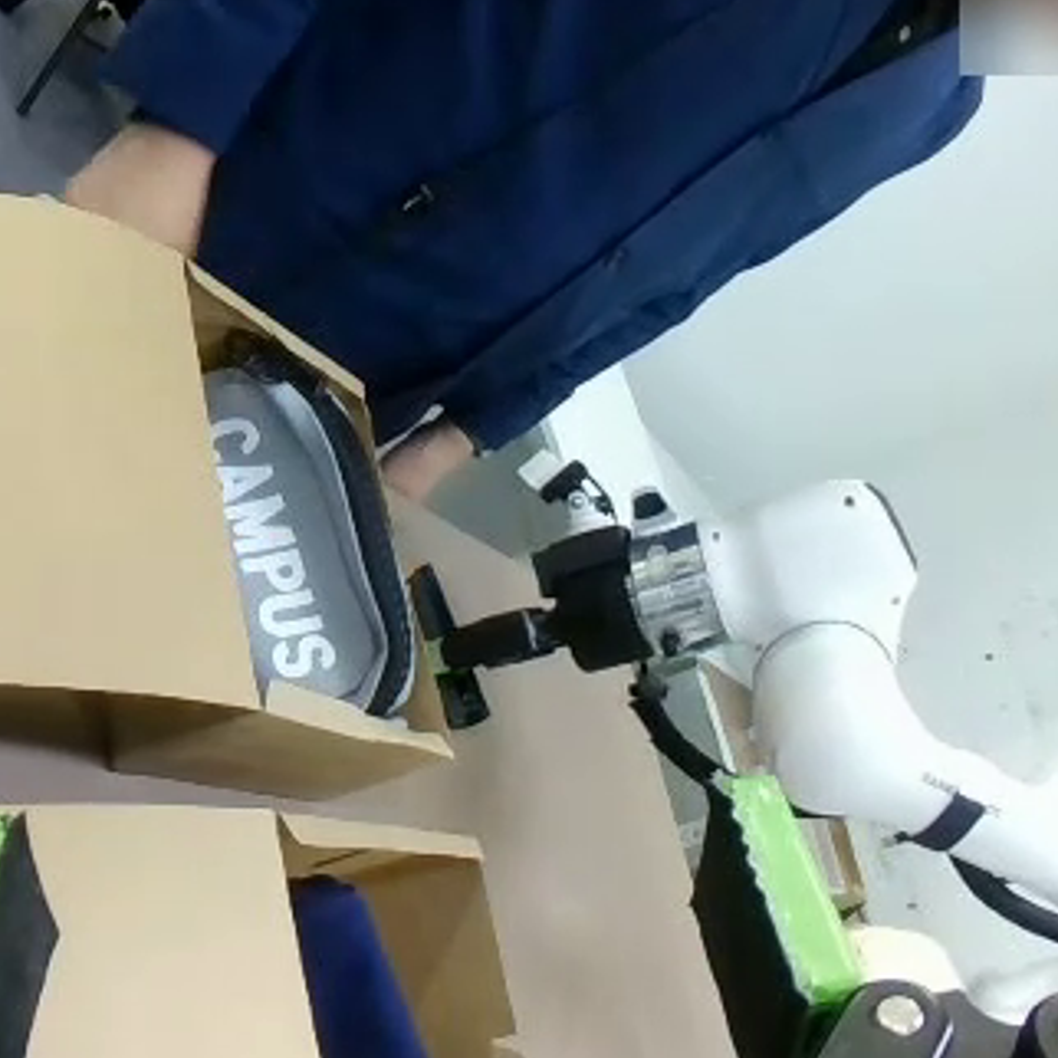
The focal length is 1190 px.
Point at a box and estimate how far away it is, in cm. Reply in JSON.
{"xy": [8, 497], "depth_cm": 43.5}
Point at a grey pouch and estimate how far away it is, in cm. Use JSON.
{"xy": [323, 586], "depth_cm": 60.3}
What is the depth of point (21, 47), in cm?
218.1
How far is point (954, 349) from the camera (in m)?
3.234
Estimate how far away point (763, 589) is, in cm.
72.1
